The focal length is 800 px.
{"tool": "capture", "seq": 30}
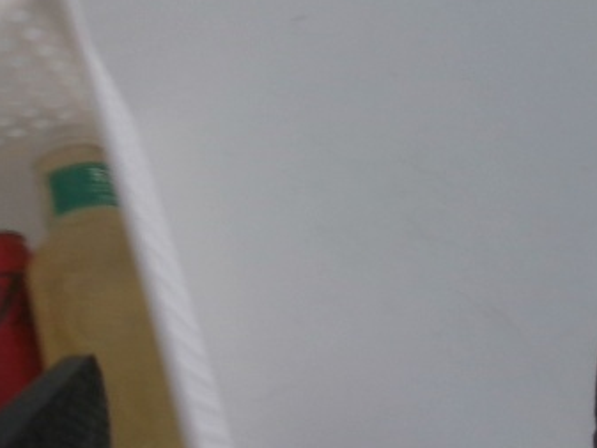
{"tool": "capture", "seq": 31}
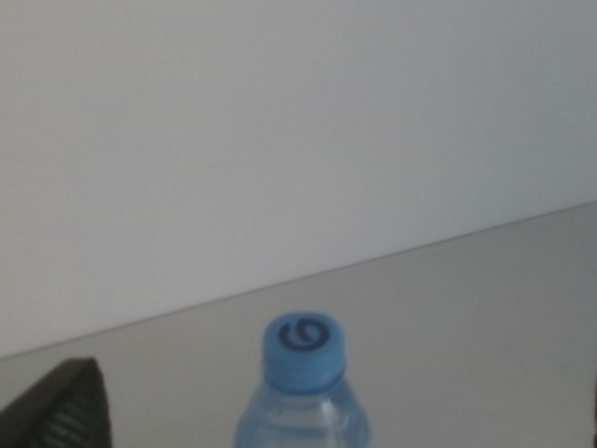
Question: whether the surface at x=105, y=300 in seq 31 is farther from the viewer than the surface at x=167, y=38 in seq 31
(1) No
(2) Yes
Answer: 2

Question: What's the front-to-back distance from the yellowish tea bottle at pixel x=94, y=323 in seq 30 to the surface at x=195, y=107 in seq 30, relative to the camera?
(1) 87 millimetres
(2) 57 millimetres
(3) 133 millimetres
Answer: 3

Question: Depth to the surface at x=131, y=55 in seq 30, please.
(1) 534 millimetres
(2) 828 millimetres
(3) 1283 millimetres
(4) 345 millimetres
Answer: 1

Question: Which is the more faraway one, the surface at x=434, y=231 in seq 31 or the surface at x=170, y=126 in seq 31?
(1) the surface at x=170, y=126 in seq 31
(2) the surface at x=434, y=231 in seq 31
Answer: 2

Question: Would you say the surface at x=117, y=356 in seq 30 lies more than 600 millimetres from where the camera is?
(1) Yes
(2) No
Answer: 2

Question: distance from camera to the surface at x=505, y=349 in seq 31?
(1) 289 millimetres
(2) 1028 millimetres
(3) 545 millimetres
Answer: 3

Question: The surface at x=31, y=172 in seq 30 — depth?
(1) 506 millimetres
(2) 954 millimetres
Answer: 1

